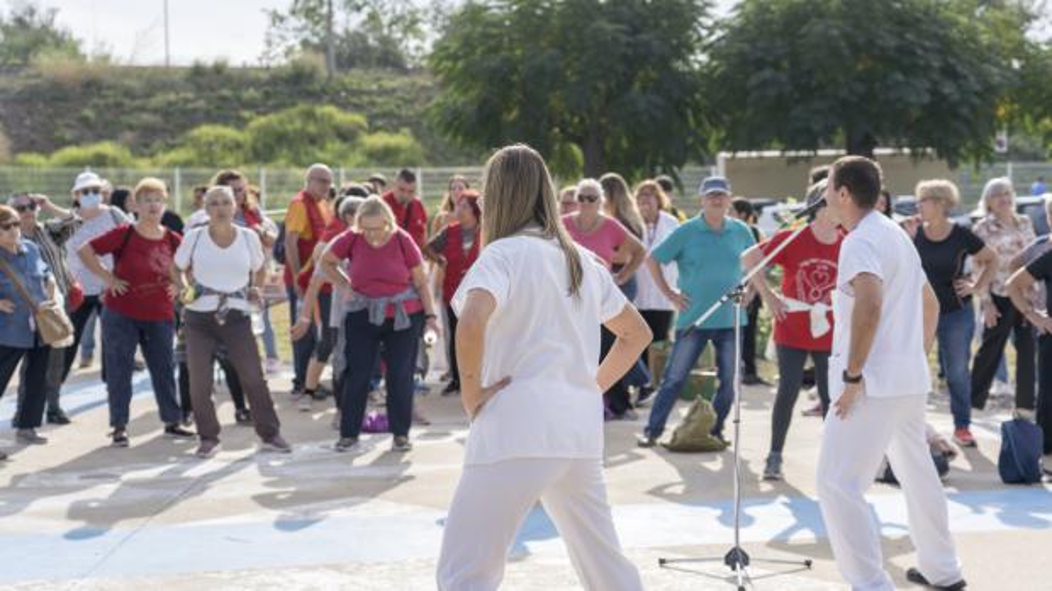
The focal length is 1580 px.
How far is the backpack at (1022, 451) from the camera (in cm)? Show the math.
Endpoints: (1020, 416), (1020, 484)
Physical span ≈ 39.8 cm
Span in pixels = 484 − 416 = 68 px
Depth = focal length × physical span ÷ span in pixels = 1580 × 39.8 ÷ 68 = 924.8 cm
